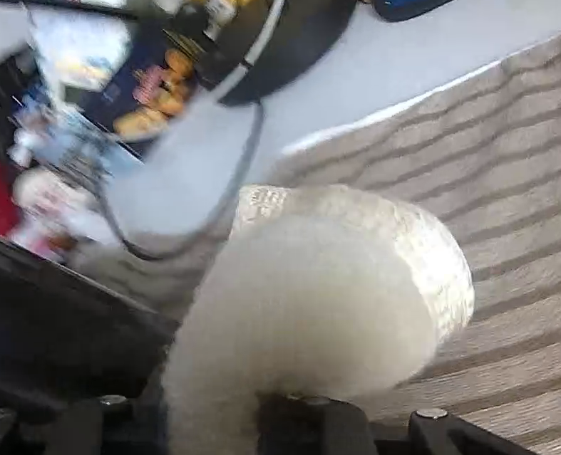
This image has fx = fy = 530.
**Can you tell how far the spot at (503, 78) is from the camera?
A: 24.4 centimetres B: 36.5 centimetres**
A

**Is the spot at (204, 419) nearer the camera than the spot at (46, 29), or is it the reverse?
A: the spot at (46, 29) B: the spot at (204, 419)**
B

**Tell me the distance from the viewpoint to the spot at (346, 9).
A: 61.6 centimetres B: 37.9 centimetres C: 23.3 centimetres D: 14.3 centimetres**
B

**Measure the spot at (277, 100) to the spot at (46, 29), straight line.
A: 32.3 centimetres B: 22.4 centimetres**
B

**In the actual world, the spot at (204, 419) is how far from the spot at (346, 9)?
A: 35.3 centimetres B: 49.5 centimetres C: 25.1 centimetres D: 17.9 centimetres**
A

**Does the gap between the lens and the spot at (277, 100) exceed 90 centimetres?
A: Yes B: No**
B

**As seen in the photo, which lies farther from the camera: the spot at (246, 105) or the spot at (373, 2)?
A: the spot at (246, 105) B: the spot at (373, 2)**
A

